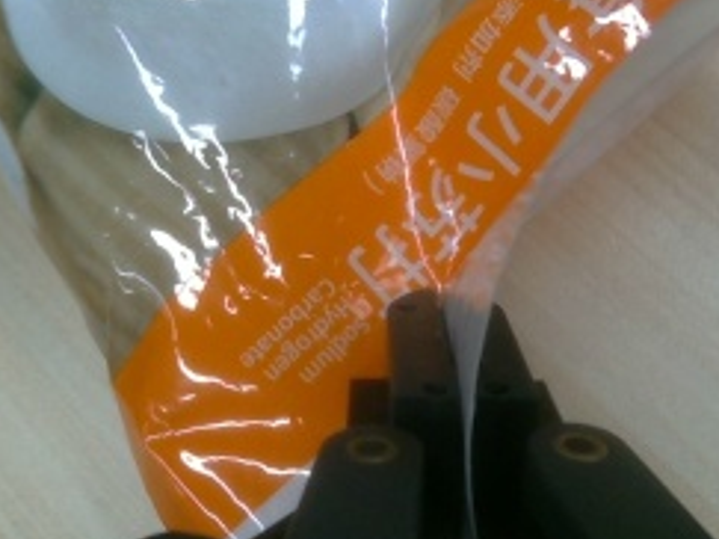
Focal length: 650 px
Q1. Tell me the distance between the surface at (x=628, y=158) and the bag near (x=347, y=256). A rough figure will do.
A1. The segment joining the surface at (x=628, y=158) and the bag near (x=347, y=256) has a length of 7 centimeters.

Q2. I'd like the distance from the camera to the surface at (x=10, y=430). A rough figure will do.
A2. The estimated depth of the surface at (x=10, y=430) from the camera is 16 centimeters.

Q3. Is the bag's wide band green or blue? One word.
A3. Orange

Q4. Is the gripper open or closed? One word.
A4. Closed

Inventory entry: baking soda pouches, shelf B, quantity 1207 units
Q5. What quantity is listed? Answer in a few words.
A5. 1207 units

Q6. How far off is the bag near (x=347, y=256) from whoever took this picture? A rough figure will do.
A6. From where the picture was taken, the bag near (x=347, y=256) is about 10 centimeters away.

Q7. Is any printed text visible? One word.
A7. Yes

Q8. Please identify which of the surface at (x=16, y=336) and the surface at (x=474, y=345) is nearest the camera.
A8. Between the surface at (x=474, y=345) and the surface at (x=16, y=336), the nearer to the camera turns out to be the surface at (x=474, y=345).

